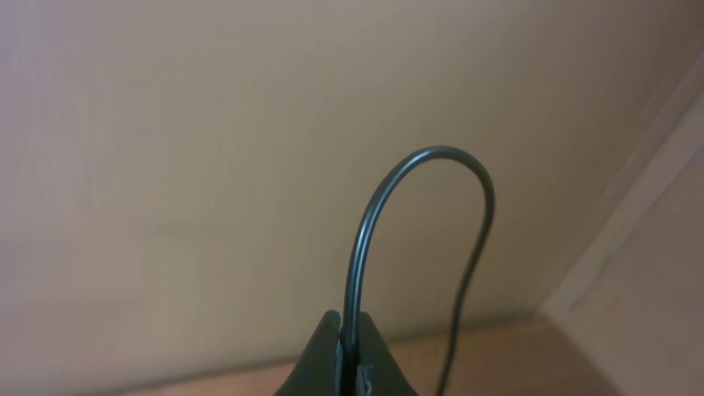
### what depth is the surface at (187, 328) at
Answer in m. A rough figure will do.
0.31

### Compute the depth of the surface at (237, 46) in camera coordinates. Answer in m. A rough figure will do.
0.21

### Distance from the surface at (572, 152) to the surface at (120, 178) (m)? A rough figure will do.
0.41

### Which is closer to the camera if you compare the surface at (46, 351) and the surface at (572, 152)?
surface at (46, 351)

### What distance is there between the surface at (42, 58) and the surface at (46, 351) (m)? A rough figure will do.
0.23

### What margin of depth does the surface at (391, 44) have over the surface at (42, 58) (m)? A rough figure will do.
0.06

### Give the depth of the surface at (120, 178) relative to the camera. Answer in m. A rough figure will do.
0.22

